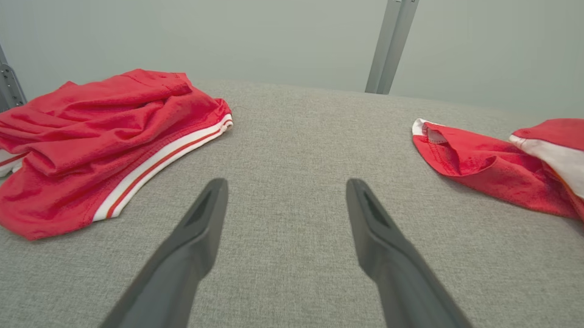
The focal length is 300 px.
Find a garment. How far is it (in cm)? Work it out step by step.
Pixel: (100, 133)
Endpoints: (15, 172), (230, 109)
Size in pixels = √((230 - 15)² + (172 - 109)²) = 224 px
Physical size ≈ 18.7 cm
Distance from the camera = focal length × physical size / size in pixels = 300 × 18.7 / 224 = 25.0 cm
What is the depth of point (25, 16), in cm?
62.5
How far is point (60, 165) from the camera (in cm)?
19.9
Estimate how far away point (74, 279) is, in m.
0.18
